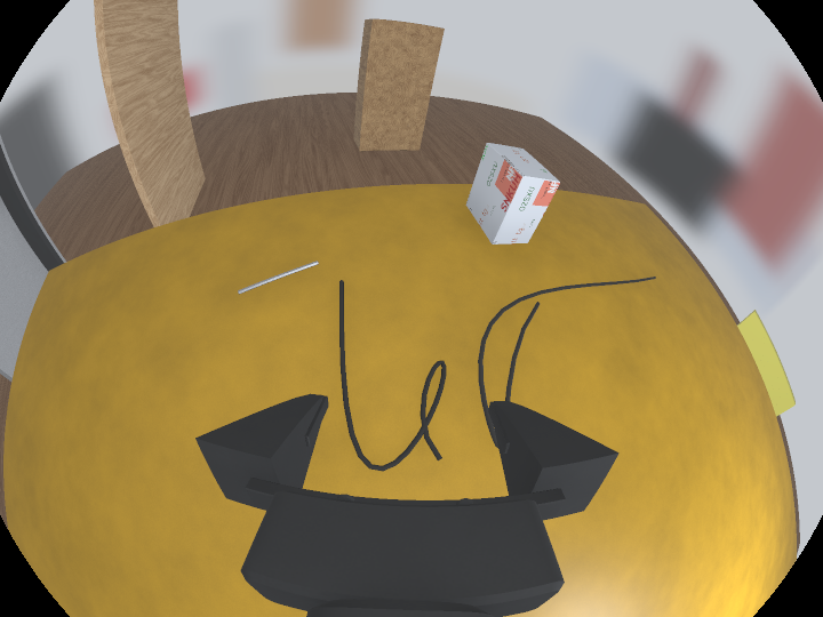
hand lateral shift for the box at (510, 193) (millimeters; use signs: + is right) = 82
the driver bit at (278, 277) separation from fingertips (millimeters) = 135
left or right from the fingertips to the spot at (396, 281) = left
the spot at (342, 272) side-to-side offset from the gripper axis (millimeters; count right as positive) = -51
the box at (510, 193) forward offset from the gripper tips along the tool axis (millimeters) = 121
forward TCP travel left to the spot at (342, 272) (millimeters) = 95
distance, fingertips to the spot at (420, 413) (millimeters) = 30
